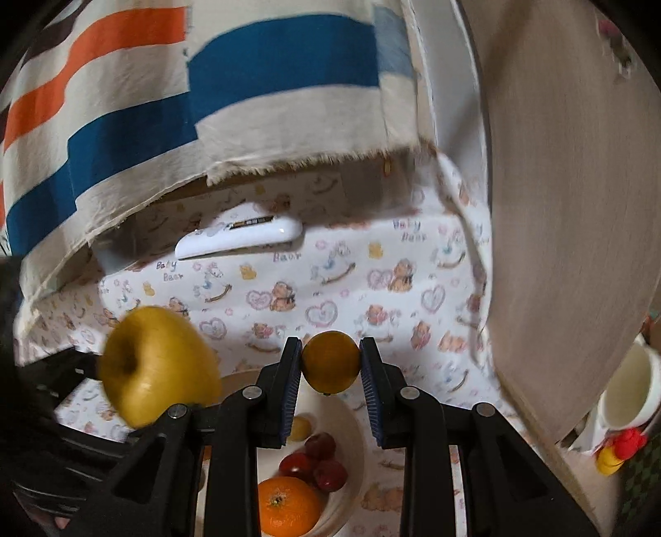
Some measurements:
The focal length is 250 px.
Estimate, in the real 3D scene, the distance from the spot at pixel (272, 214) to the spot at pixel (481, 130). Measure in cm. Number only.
27.8
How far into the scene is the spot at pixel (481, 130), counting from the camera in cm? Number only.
21.0
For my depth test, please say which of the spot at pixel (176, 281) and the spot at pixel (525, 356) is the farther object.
spot at pixel (176, 281)
